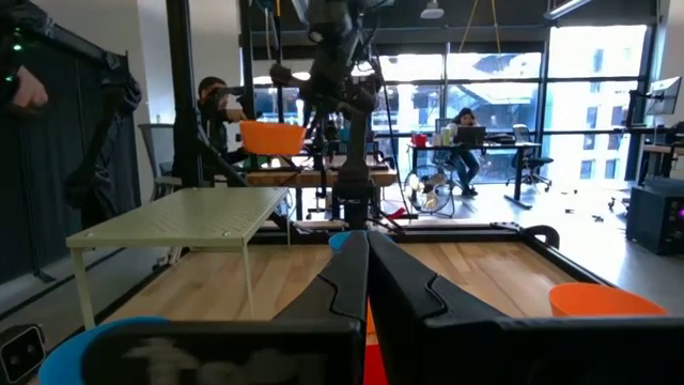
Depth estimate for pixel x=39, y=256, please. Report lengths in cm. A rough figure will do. 261 cm
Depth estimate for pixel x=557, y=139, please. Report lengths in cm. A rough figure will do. 436 cm
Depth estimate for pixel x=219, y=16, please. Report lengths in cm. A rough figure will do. 385 cm
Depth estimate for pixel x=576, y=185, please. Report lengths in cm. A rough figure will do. 441 cm
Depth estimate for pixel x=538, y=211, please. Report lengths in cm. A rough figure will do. 410 cm
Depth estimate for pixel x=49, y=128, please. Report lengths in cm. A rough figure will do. 267 cm
